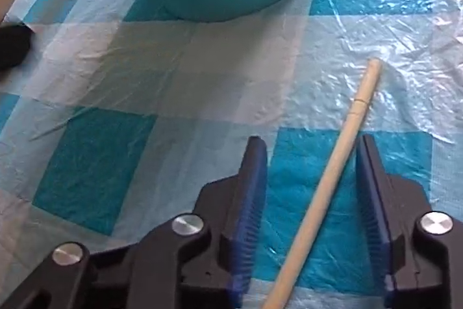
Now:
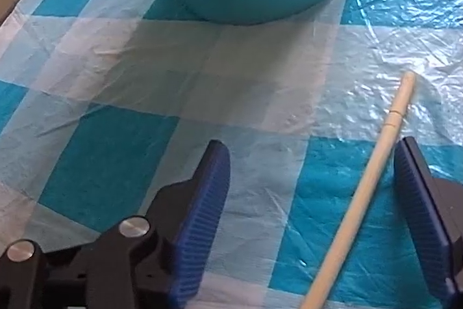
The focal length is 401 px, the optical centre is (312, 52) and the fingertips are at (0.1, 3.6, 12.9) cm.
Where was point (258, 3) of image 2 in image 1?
[227, 0]
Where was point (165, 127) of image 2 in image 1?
[145, 125]
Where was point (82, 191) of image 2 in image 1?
[70, 191]
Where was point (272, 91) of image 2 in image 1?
[243, 84]
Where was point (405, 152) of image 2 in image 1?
[362, 146]
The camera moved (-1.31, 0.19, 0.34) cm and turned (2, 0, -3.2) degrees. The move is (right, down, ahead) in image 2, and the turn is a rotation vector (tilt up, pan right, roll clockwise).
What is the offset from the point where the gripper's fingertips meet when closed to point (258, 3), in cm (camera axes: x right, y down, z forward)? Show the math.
In image 1: (227, 0)
Lens distortion: small
Without the rotation = (227, 0) rotated by (-2, 0, 3.2) degrees = (230, 10)
Parallax in x = 230 - 258 = -28 px
Pixels from centre = 230 - 312 = -82 px
Depth = (focal length · move right - pixels from centre · move ahead) / parallax = (401 · (-1.31) - (-82) · 0.34) / (-28) = (-525.31 - (-27.88)) / (-28) = -497.43 / (-28) = 17.8 cm
Right of the camera = (x - centre x) · depth / focal length = (258 - 312) · 17.8 / 401 = -2.4 cm
Down from the camera = (y - centre y) · depth / focal length = (3 - 52) · 17.8 / 401 = -2.2 cm
Offset = (right, down, depth) - fingertips = (-2.4, -2.2, 17.8) - (0.1, 3.6, 12.9) = (-2.5, -5.8, 4.9) cm
Would closing now pinch that exact spot? no
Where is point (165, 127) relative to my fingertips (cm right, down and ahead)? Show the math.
In image 1: (145, 125)
Lens distortion: too large to triangulate
Depth by eye ≈ 15.3 cm
Right of the camera ≈ -6.0 cm
Down from the camera ≈ 3.0 cm
Offset = (right, down, depth) - fingertips = (-6.0, 3.0, 15.3) - (0.1, 3.6, 12.9) = (-6.1, -0.6, 2.4) cm
Would closing now pinch that exact spot? no
